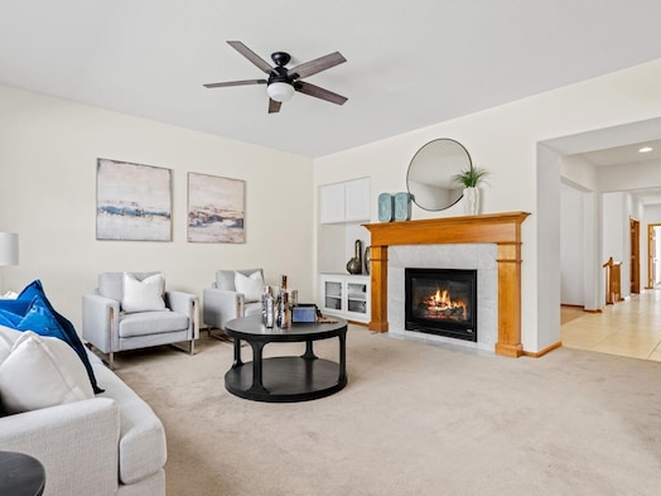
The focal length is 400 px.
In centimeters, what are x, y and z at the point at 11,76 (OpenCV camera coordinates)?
(-284, -153, 355)

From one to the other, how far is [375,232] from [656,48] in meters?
3.21

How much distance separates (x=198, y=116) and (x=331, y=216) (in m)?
2.51

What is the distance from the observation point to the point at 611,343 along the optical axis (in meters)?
4.57

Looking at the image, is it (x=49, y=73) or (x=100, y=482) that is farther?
(x=49, y=73)

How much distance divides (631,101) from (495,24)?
161 cm

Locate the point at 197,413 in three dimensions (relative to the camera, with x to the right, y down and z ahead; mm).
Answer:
(-856, 1063, 2525)

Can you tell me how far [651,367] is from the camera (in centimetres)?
358

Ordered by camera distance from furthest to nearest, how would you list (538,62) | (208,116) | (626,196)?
(626,196) > (208,116) > (538,62)

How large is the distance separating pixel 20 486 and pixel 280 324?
223 centimetres

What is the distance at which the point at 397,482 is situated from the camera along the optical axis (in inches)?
70.0

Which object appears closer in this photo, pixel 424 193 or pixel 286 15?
pixel 286 15

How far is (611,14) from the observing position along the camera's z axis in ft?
8.83

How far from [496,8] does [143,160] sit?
3848 mm

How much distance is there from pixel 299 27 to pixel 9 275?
11.5 feet

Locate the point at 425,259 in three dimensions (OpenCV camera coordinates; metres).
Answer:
(1.15, 0.14, 4.83)

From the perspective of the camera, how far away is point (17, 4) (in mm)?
2562

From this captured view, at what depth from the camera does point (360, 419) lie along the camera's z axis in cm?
244

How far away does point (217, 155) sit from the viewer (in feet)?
17.3

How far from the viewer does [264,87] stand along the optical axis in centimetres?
379

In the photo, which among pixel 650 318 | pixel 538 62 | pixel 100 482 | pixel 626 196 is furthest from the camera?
pixel 626 196

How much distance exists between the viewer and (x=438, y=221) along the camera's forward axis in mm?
4598
